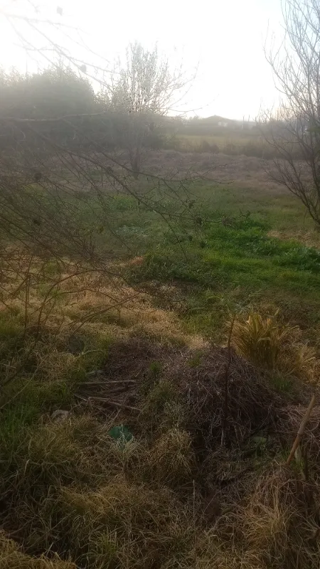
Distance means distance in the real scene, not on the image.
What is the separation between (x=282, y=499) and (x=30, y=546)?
132 cm

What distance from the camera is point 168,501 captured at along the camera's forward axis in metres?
2.51

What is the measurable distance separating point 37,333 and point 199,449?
1.91 meters

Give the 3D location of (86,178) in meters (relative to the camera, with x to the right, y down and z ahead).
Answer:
(-0.52, -0.74, 3.18)

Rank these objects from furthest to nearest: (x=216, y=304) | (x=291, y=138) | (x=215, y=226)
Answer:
(x=291, y=138), (x=215, y=226), (x=216, y=304)

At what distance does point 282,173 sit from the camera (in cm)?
1158

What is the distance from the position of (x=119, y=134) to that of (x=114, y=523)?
2.62 m

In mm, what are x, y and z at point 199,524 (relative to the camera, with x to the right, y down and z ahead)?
(210, 1274, 2396)

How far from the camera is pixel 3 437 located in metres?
2.74

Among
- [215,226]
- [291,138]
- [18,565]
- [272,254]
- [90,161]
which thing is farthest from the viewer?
[291,138]

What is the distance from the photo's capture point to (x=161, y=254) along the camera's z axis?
729cm

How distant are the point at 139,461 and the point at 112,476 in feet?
0.64

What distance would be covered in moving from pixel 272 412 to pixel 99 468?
1.24 m

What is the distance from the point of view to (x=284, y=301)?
19.5 ft

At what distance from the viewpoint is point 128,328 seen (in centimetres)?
464

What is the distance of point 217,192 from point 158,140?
9.35 ft

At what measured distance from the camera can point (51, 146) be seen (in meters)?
2.87

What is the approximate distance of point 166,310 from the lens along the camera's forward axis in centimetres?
545

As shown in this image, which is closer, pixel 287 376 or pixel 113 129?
pixel 113 129

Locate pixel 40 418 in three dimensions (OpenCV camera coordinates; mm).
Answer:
(-809, 911, 3066)

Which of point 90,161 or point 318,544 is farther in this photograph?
point 90,161

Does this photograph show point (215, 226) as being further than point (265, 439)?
Yes

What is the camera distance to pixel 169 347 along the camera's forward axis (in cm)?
416
